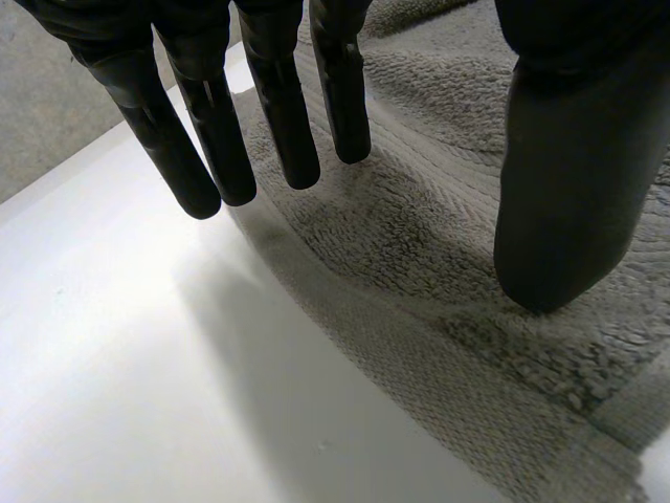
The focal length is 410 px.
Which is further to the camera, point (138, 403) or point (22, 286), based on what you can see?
point (22, 286)

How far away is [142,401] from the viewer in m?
0.15

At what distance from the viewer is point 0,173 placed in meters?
0.58

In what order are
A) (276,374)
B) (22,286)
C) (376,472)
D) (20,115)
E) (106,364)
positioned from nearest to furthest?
(376,472) → (276,374) → (106,364) → (22,286) → (20,115)

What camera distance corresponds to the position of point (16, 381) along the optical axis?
8.13 inches

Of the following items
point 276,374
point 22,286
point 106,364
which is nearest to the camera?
point 276,374

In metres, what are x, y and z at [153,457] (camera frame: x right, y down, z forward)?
(-0.060, 0.067, 0.134)

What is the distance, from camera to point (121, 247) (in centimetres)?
26.2

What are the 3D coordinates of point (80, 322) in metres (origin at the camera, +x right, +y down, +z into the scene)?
(-0.138, 0.036, 0.219)

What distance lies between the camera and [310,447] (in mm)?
114

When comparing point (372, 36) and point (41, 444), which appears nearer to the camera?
point (41, 444)

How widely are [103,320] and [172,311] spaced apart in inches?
1.99

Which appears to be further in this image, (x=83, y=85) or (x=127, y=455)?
(x=83, y=85)

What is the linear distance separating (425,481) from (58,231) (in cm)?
37.0

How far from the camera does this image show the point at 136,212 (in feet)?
0.97

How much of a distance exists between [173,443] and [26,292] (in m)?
0.23

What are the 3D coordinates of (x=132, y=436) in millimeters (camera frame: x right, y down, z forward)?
(-72, 64, 144)

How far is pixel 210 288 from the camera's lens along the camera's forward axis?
0.19 m

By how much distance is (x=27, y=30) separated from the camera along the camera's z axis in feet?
1.77

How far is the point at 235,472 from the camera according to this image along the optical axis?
0.388 ft

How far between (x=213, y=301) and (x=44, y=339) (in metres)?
0.12

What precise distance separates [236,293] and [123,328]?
66 mm

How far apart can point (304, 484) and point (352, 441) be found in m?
0.02
